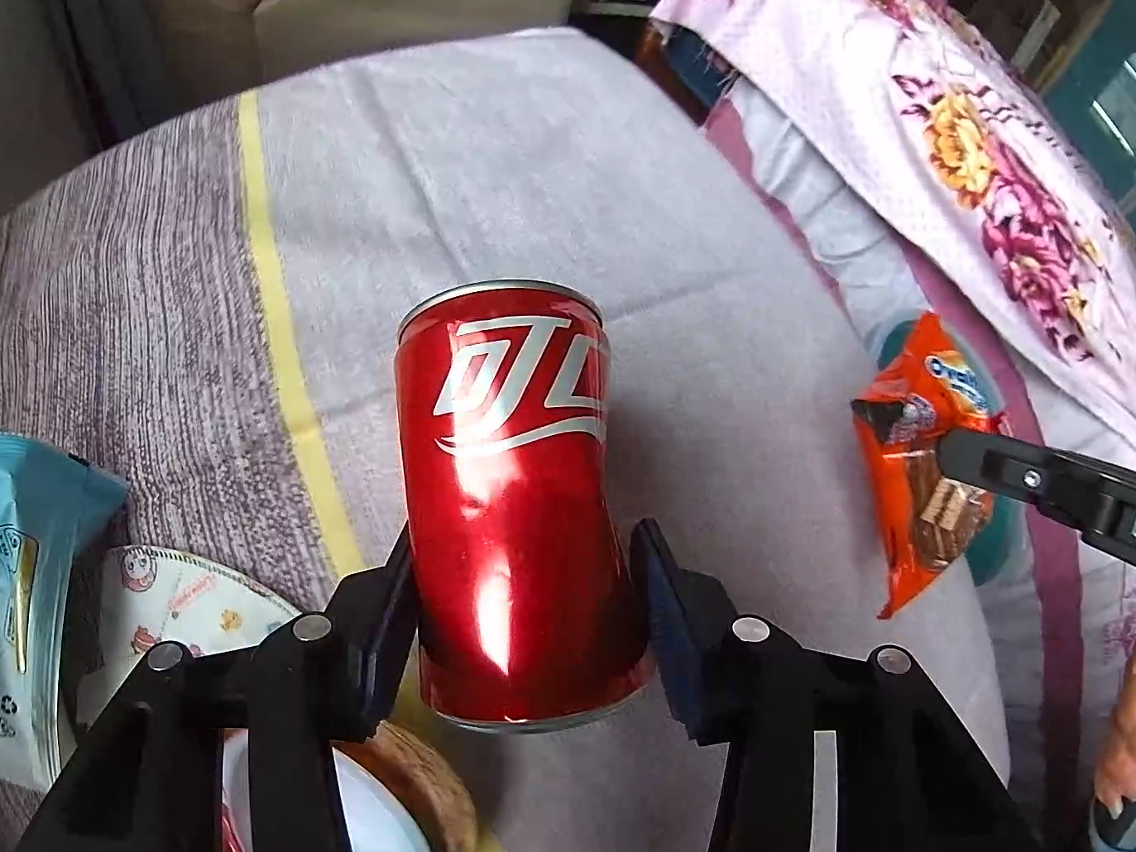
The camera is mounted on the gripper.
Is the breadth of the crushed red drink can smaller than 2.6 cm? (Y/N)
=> N
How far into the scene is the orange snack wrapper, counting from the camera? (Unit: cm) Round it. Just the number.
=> 13
